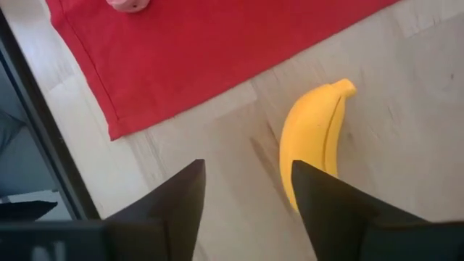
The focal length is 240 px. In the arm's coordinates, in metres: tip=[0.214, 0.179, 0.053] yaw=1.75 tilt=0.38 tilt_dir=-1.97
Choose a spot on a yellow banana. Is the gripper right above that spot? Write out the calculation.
Yellow banana: pixel (312, 141)
Where the gripper would land: (274, 142)
Gap right in the image: about 0.026 m
Gap up in the image: about 0.008 m
Image right, in the arm's axes = (cos(yaw), sin(yaw)) = (cos(1.75), sin(1.75)) = (-0.178, 0.984)
Image up, in the arm's axes = (-sin(yaw), cos(yaw)) = (-0.984, -0.178)
Move = gap right * image right + gap up * image up = 0.026 * (-0.178, 0.984) + 0.008 * (-0.984, -0.178) = (-0.013, 0.024) m
Goal = tip + move = (0.214, 0.179) + (-0.013, 0.024) = (0.201, 0.203) m
Length of the move = sqrt((-0.013)^2 + 0.024^2) = 0.027 m
Lined up (within 0.02 m)? 0.027 >= 0.02, so no
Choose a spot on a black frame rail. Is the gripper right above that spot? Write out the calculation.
Black frame rail: pixel (43, 145)
Where the gripper would land: (274, 142)
Gap right in the image: about -0.228 m
Gap up in the image: about -0.018 m
Image right, in the arm's axes = (cos(yaw), sin(yaw)) = (cos(1.75), sin(1.75)) = (-0.178, 0.984)
Image up, in the arm's axes = (-sin(yaw), cos(yaw)) = (-0.984, -0.178)
Move = gap right * image right + gap up * image up = -0.228 * (-0.178, 0.984) + (-0.018) * (-0.984, -0.178) = (0.058, -0.221) m
Goal = tip + move = (0.214, 0.179) + (0.058, -0.221) = (0.272, -0.042) m
Length of the move = sqrt(0.058^2 + (-0.221)^2) = 0.228 m
Lined up (within 0.02 m)? 0.228 >= 0.02, so no
